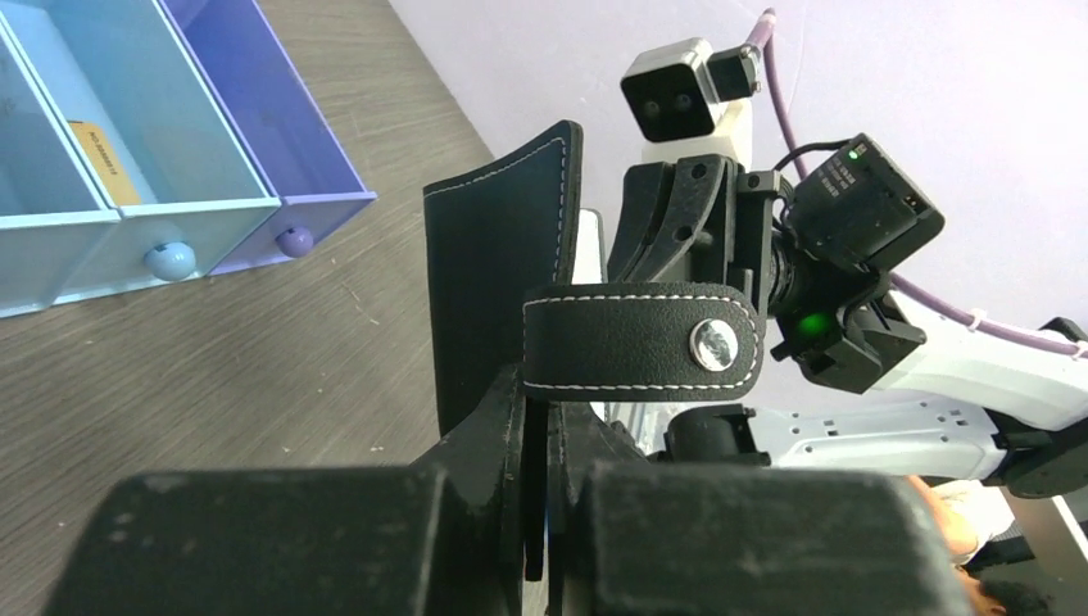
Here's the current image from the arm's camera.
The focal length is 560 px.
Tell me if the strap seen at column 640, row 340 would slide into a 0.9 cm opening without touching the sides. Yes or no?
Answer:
no
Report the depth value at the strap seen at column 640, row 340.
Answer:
10 cm or so.
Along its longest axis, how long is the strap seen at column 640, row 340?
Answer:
Roughly 4 cm at its longest.
